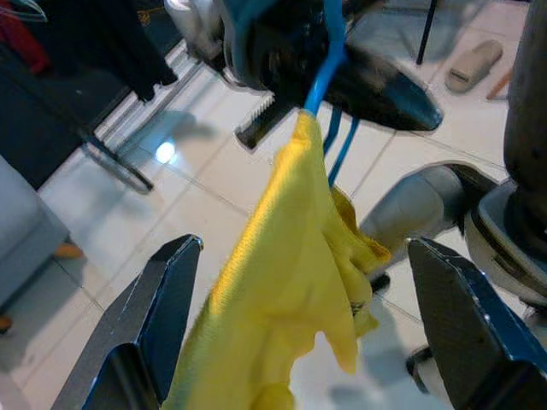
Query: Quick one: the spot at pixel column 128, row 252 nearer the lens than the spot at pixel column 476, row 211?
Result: nope
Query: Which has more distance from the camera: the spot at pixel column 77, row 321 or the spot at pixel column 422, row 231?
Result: the spot at pixel column 77, row 321
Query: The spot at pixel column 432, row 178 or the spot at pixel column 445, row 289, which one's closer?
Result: the spot at pixel column 445, row 289
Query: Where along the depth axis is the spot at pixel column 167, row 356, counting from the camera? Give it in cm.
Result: 7.9 cm
